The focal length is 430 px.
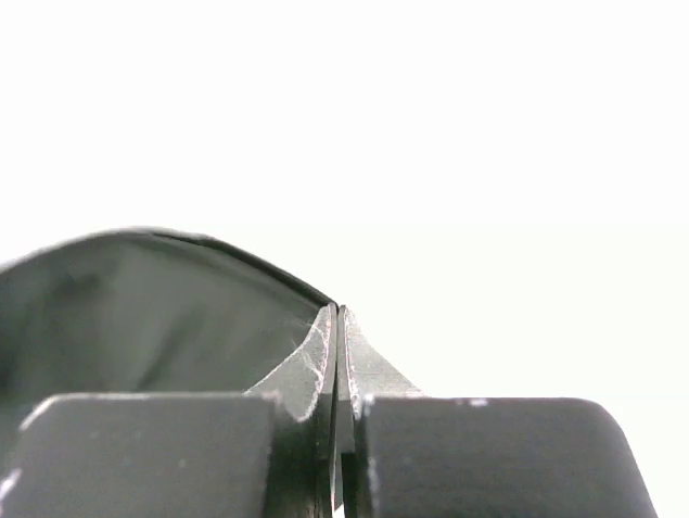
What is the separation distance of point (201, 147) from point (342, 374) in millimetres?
309

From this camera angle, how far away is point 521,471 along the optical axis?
3.0cm

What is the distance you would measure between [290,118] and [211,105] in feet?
0.23

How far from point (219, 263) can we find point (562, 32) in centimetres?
33.2

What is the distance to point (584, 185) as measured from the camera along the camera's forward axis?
327 mm

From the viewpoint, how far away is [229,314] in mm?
319

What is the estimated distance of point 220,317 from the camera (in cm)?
31.8

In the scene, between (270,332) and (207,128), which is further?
(207,128)

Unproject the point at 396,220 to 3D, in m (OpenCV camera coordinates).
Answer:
(0.041, -0.030, 0.333)

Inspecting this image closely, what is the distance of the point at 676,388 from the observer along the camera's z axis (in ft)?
1.01

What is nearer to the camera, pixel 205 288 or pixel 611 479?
pixel 611 479

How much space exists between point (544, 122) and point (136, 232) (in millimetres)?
335

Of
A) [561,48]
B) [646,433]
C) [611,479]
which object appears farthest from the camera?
[561,48]

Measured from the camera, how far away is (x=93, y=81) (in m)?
0.36

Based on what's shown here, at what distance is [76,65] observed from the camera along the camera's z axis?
365 millimetres

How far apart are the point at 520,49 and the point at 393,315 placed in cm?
23.9

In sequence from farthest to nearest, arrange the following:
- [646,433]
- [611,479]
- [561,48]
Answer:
[561,48] > [646,433] > [611,479]

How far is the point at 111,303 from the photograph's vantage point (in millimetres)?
318

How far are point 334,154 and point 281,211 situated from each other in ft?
0.20

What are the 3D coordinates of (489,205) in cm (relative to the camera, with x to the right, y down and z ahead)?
(11.3, -4.1, 33.0)

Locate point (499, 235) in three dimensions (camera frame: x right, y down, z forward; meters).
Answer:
(0.120, -0.018, 0.327)

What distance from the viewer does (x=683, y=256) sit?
12.46 inches

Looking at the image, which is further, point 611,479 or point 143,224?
point 143,224
